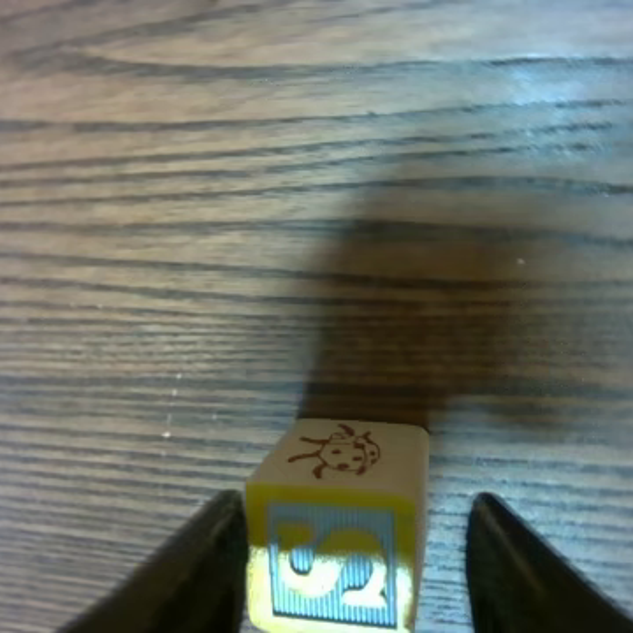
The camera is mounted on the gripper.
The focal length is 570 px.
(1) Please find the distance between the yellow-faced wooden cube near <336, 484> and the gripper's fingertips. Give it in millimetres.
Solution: 7mm
